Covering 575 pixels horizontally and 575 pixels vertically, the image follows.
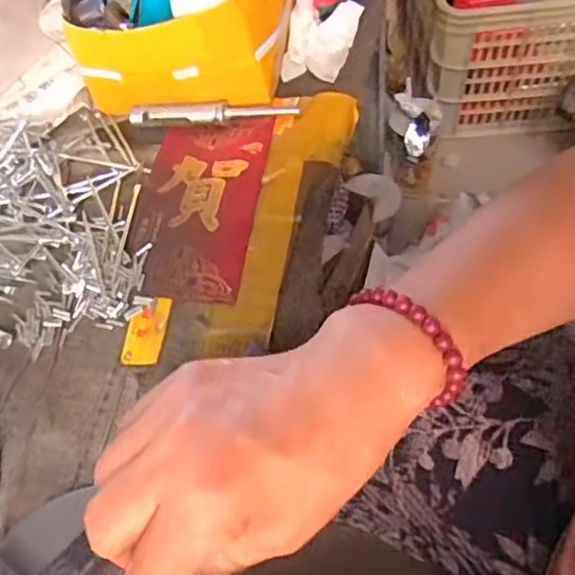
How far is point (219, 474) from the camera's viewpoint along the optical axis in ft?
0.793

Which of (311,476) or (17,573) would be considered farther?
(17,573)

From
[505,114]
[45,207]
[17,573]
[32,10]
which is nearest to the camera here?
[17,573]

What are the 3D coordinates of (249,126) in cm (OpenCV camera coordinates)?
(-3.0, -12.3, 46.0)

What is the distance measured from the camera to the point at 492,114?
115.8 cm

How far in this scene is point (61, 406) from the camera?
366 mm

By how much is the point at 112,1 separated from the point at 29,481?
13.48 inches

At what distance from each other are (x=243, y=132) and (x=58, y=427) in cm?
24.4

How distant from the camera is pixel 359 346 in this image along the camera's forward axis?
0.921 feet

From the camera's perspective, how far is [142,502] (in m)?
0.252

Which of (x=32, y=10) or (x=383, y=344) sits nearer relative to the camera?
(x=383, y=344)

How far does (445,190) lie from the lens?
3.689 ft

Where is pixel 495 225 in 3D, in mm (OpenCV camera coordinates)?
(109, -35, 344)

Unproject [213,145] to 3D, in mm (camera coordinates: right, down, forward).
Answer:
(-57, -108, 456)

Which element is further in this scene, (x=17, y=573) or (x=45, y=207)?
(x=45, y=207)

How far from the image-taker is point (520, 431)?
460 millimetres

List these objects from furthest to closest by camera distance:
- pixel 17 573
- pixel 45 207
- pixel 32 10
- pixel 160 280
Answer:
pixel 32 10
pixel 45 207
pixel 160 280
pixel 17 573

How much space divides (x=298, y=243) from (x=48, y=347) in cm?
17.4

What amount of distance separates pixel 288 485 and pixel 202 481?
0.115 ft

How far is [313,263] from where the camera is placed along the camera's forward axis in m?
0.409

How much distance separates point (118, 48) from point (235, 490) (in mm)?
321

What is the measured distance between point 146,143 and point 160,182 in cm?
4.9

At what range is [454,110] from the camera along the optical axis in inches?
45.25
